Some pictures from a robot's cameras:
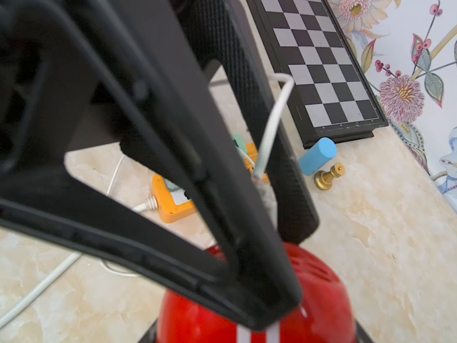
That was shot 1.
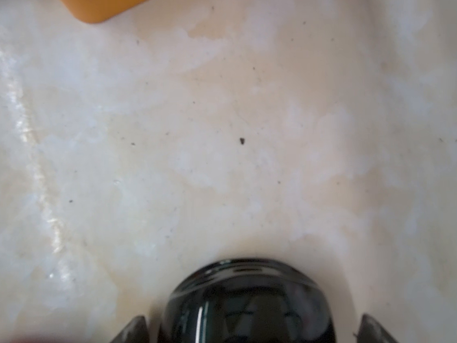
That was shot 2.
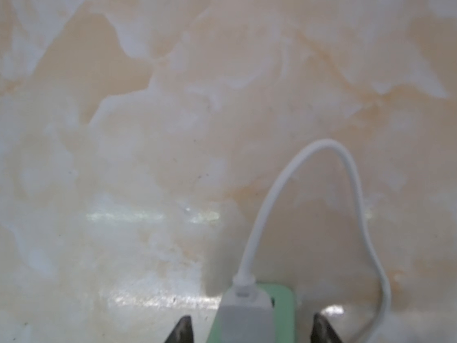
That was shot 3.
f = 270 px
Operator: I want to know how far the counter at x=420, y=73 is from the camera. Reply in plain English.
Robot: I'd say 0.074 meters.
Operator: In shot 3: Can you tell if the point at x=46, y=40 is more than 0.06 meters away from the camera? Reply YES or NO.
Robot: YES
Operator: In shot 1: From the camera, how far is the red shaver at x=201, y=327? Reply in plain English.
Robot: Depth: 0.065 meters.
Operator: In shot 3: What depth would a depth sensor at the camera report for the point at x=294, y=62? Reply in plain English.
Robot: About 0.082 meters from the camera.
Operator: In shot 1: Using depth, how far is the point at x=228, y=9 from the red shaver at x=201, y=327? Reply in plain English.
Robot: Around 0.085 meters.
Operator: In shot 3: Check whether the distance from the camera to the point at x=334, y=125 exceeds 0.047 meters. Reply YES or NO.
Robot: YES
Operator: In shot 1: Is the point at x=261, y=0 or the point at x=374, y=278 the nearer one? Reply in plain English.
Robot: The point at x=374, y=278 is nearer.
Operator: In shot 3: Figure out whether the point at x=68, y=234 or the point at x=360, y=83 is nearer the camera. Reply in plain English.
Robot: Should be the point at x=360, y=83.
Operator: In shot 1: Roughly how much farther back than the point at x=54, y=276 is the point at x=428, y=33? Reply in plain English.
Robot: Around 0.161 meters, I think.
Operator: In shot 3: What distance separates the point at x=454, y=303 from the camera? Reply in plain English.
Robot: It's roughly 0.086 meters from the lens.
